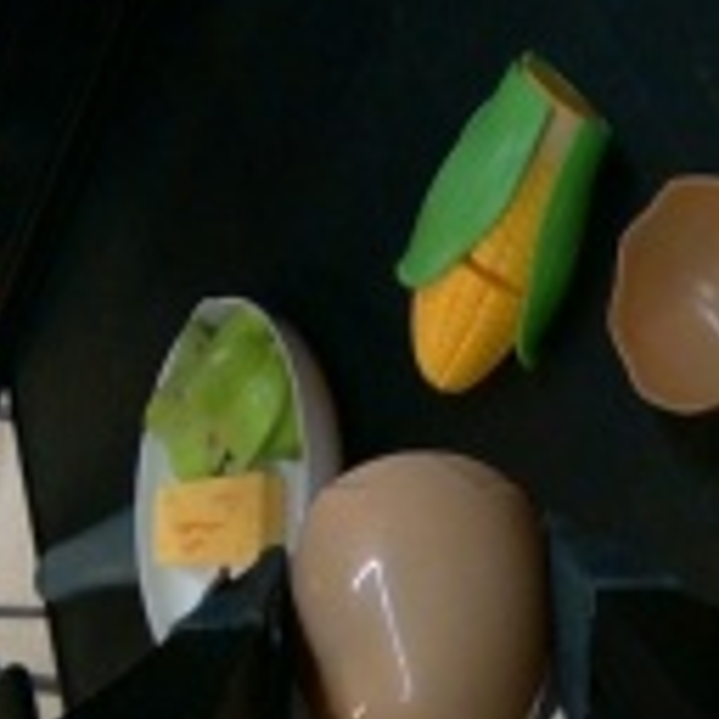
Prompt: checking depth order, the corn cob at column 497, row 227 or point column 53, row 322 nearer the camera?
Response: the corn cob at column 497, row 227

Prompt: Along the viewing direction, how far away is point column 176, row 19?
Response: 47.5 centimeters

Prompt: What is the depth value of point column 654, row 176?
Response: 25.1 centimeters

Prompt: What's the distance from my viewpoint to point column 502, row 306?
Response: 25.5 centimeters

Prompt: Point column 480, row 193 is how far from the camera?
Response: 24.9 centimeters

